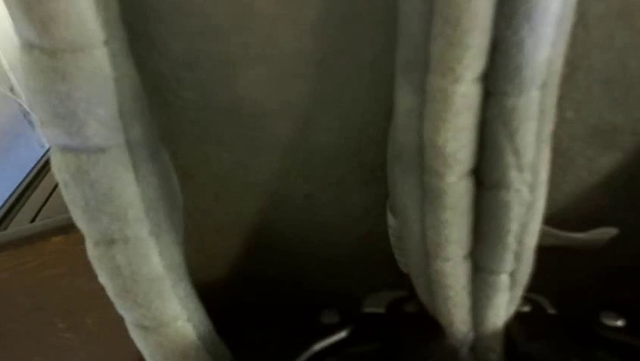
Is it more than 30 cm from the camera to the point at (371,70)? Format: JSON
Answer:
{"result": false}
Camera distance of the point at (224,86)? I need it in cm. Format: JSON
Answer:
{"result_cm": 13.0}
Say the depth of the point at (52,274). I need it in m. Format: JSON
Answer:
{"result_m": 0.246}
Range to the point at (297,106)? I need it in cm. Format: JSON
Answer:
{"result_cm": 13.1}
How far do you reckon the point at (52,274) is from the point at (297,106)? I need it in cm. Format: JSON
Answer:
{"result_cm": 17.1}
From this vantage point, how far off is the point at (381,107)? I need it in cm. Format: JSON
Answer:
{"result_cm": 12.8}
